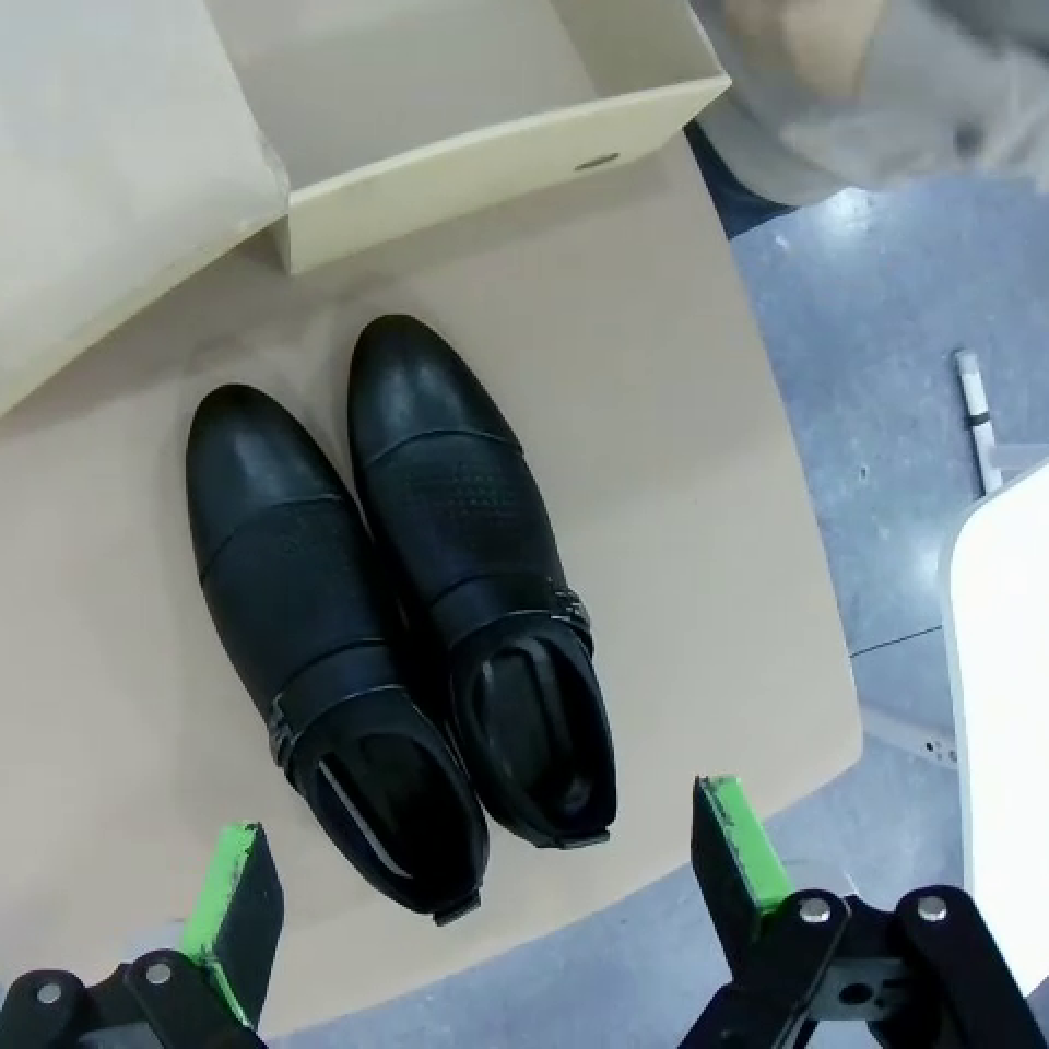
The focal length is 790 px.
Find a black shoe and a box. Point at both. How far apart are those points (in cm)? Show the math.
Black shoe: at (449, 492), depth ≈ 36.1 cm
Box: at (40, 230), depth ≈ 33.5 cm
Gap in the image plane ≈ 24.6 cm
Depth gap = 36.1 - 33.5 = 2.6 cm
Total distance = √(gap in the image plane² + depth gap²) = √(24.6² + 2.6²) = 24.7 cm
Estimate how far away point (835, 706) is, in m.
0.49
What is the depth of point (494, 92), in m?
0.40
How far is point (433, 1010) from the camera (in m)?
1.43
